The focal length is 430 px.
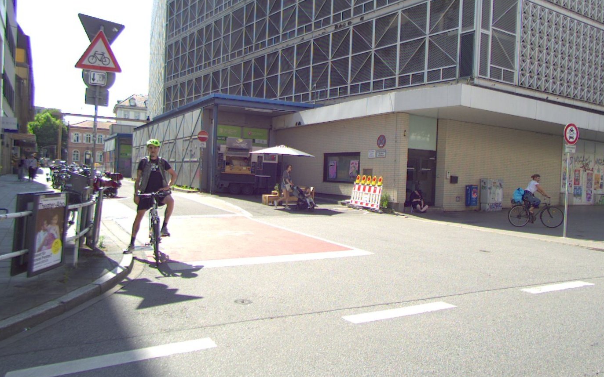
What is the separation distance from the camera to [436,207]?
1892 centimetres

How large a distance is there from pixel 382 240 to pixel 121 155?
1992 inches

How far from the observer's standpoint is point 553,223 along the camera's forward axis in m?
14.7

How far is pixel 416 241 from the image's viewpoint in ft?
32.8

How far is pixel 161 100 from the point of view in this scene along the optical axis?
44.4 metres

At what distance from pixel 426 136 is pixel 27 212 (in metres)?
16.8

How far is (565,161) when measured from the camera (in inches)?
946

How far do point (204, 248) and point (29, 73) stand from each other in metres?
63.2

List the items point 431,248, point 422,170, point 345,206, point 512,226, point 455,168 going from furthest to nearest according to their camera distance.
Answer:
point 422,170
point 455,168
point 345,206
point 512,226
point 431,248

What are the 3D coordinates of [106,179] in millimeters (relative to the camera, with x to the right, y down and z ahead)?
(-8876, -388, 19492)

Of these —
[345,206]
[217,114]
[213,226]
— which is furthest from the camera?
[217,114]

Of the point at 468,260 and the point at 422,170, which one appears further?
the point at 422,170

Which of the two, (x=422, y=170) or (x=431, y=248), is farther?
(x=422, y=170)

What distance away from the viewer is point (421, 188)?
22.1 metres

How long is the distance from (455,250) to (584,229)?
7.21 meters

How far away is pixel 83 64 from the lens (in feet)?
25.7

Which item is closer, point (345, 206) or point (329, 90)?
point (345, 206)

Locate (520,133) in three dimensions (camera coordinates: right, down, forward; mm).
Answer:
(10952, -2654, 21852)

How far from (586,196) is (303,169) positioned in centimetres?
1652

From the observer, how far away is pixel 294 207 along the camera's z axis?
16.5 meters

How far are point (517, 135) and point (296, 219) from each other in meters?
14.3

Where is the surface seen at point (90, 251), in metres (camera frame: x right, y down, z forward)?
(-3.59, 1.03, 7.31)

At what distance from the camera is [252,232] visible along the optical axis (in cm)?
1056
